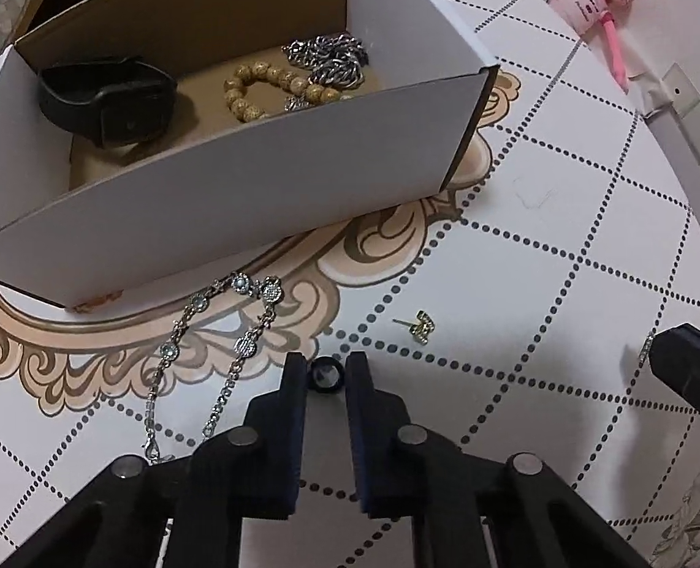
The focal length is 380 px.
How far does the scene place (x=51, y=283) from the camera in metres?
0.109

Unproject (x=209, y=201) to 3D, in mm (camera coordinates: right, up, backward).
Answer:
(-41, 24, -103)

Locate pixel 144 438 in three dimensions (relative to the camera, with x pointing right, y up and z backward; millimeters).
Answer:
(-79, -62, -123)

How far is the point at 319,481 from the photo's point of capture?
122 millimetres

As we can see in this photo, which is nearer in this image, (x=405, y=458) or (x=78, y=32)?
(x=405, y=458)

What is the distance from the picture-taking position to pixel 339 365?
0.133 meters

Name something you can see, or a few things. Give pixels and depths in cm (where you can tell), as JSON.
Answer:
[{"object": "table", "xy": [534, 240], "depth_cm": 14.8}, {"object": "white box", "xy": [222, 179], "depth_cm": 9.5}, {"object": "small black ring", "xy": [325, 374]}]

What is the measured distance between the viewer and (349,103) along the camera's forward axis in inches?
3.24

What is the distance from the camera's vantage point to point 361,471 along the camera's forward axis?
3.03 inches

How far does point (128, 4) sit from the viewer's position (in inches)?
4.47

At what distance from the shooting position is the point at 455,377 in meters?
0.133

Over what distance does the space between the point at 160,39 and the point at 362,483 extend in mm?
201

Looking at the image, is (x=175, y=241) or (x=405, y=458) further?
(x=175, y=241)

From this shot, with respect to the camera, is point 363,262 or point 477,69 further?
point 363,262

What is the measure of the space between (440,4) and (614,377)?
0.161m

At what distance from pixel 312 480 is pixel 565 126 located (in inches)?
8.10

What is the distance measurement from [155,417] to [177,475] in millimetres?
67

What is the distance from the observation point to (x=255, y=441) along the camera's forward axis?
0.078 meters
